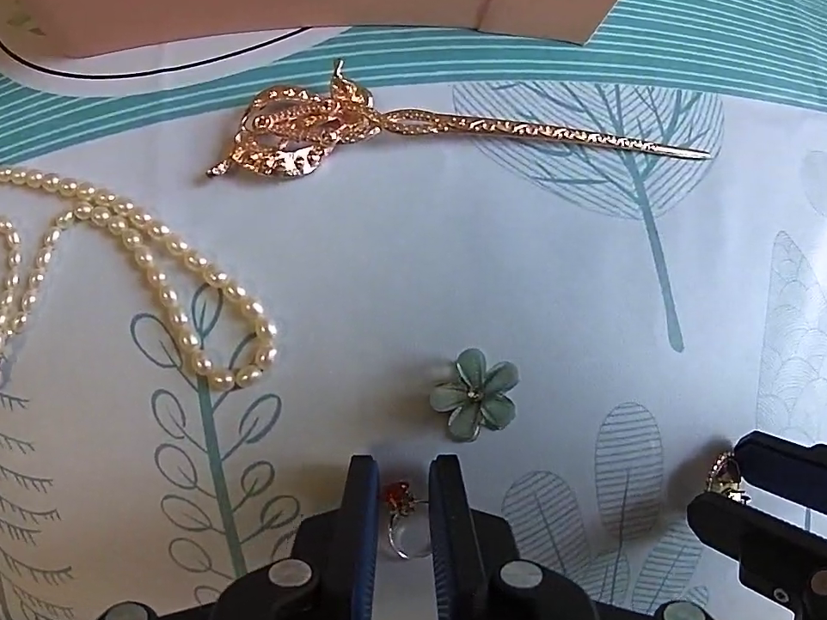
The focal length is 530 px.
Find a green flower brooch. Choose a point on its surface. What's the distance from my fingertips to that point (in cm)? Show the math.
Where the fingertips would meet: pixel (393, 478), depth ≈ 13.1 cm
Green flower brooch: pixel (473, 395), depth ≈ 12.4 cm
Ahead = object depth − fingertip depth = 12.4 − 13.1 = -0.7 cm
Right of the fingertips ≈ 1.9 cm
Down from the fingertips ≈ -2.2 cm
Distance = √(ahead² + right² + down²) = √((-0.7)² + 1.9² + (-2.2)²) = 3.0 cm
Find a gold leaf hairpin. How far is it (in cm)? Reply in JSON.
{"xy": [312, 137], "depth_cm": 12.6}
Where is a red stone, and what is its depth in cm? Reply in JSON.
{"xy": [404, 519], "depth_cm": 13.0}
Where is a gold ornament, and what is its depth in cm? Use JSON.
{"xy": [725, 477], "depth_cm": 13.0}
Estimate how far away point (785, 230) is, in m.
0.15
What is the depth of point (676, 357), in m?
0.14
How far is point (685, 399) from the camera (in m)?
0.14
